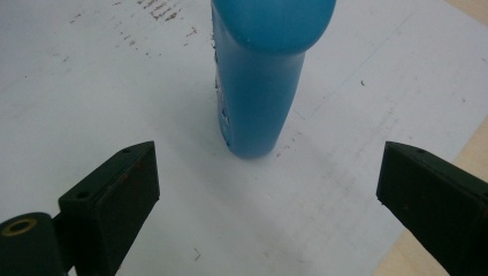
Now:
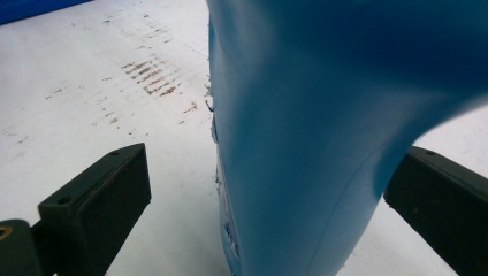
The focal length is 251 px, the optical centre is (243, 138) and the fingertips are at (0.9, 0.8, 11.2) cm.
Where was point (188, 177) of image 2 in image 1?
[194, 86]
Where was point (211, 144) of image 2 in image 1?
[209, 62]
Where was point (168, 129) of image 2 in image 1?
[176, 50]
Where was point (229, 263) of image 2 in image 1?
[224, 135]
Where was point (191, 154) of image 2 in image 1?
[195, 70]
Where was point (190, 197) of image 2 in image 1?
[197, 99]
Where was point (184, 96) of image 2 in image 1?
[185, 21]
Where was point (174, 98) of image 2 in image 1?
[177, 23]
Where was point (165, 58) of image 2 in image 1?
out of view
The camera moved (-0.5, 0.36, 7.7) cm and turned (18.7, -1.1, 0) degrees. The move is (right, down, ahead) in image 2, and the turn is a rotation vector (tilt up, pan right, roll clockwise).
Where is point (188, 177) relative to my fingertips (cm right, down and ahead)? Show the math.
In image 1: (194, 86)
Lens distortion: small
Corrected for the turn = (194, 86) rotated by (-18.7, 1.1, 0) degrees = (200, 169)
Disparity in x = 200 - 188 = 12 px
Pixels from centre = 200 - 243 = -43 px
Depth = (focal length · move right - pixels from centre · move ahead) / disparity = (251 · (-0.5) - (-43) · 7.7) / 12 = (-125.5 - (-331.1)) / 12 = 205.6 / 12 = 17.1 cm
Right of the camera = (x - centre x) · depth / focal length = (188 - 243) · 17.1 / 251 = -3.7 cm
Down from the camera = (y - centre y) · depth / focal length = (177 - 138) · 17.1 / 251 = 2.7 cm
From the fingertips = (right, down, depth) - fingertips = (-3.7, 2.7, 17.1) - (0.9, 0.8, 11.2) = (-4.6, 1.9, 5.9) cm
Would closing now pinch that exact spot? no
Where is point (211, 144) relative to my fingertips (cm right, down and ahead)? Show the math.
In image 1: (209, 62)
Lens distortion: small
Corrected for the turn = (209, 62) rotated by (-18.7, 1.1, 0) degrees = (215, 146)
Disparity in x = 215 - 211 = 4 px, too small to triangulate
Estimated depth ≈ 19.2 cm
Right of the camera = (x - centre x) · depth / focal length = (211 - 243) · 19.2 / 251 = -2.4 cm
Down from the camera = (y - centre y) · depth / focal length = (144 - 138) · 19.2 / 251 = 0.5 cm
From the fingertips = (right, down, depth) - fingertips = (-2.4, 0.5, 19.2) - (0.9, 0.8, 11.2) = (-3.3, -0.3, 8.0) cm
Would closing now pinch that exact spot? no
